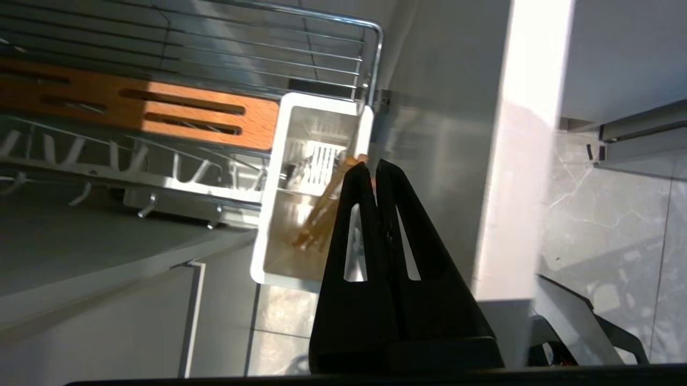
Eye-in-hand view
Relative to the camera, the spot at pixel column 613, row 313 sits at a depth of 88.7 centimeters.
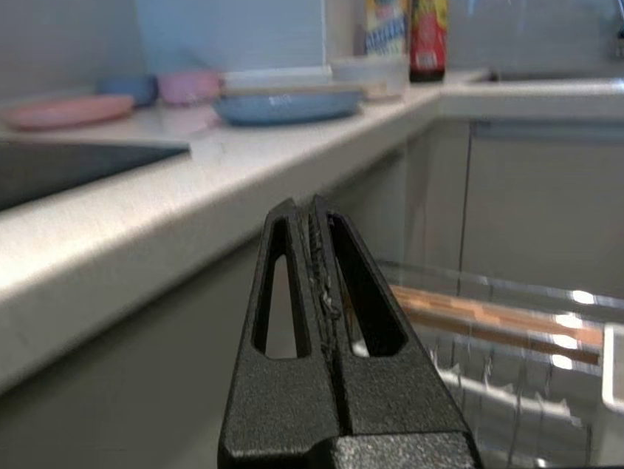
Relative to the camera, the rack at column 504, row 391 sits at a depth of 61.3 centimeters.
